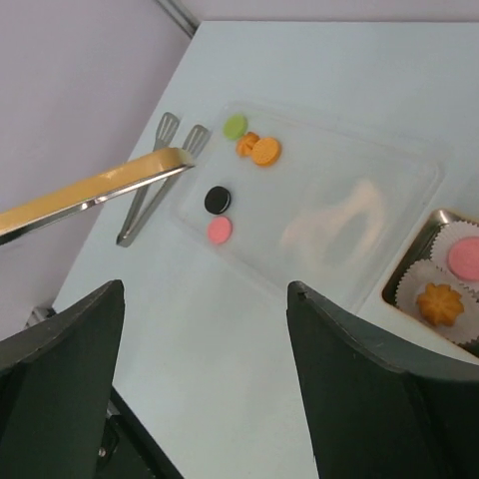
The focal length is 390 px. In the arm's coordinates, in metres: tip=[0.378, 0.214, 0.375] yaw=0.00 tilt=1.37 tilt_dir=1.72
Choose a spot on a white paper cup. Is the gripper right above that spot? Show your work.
White paper cup: at (470, 323)
Where the gripper would land: (407, 371)
Gap right in the image ≈ 0.069 m
Gap up in the image ≈ 0.038 m
Image right, in the arm's axes = (cos(yaw), sin(yaw)) = (cos(0.00), sin(0.00)) = (1.000, 0.000)
Image up, in the arm's axes = (-sin(yaw), cos(yaw)) = (0.000, 1.000)
Move = gap right × image right + gap up × image up = 0.069 × (1.000, 0.000) + 0.038 × (0.000, 1.000) = (0.069, 0.038) m
Goal = tip + move = (0.378, 0.214) + (0.069, 0.038) = (0.447, 0.252) m
Length of the move = √(0.069² + 0.038²) = 0.079 m
Lined up (within 0.02 m)? 0.079 ≥ 0.02, so no
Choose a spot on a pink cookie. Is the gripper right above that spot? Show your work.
Pink cookie: at (475, 258)
Where the gripper would land: (407, 371)
Gap right in the image ≈ 0.088 m
Gap up in the image ≈ 0.101 m
Image right, in the arm's axes = (cos(yaw), sin(yaw)) = (cos(0.00), sin(0.00)) = (1.000, 0.000)
Image up, in the arm's axes = (-sin(yaw), cos(yaw)) = (0.000, 1.000)
Move = gap right × image right + gap up × image up = 0.088 × (1.000, 0.000) + 0.101 × (0.000, 1.000) = (0.088, 0.101) m
Goal = tip + move = (0.378, 0.214) + (0.088, 0.101) = (0.466, 0.315) m
Length of the move = √(0.088² + 0.101²) = 0.134 m
Lined up (within 0.02 m)? 0.134 ≥ 0.02, so no
